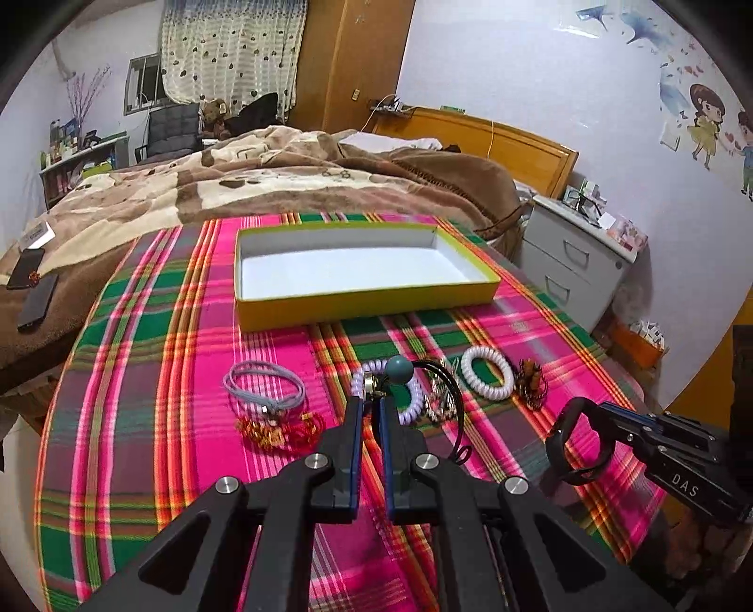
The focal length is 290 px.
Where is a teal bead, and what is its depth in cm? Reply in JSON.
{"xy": [400, 370], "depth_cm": 13.6}
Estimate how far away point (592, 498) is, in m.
0.149
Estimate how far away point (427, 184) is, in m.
0.947
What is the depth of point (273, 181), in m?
0.723
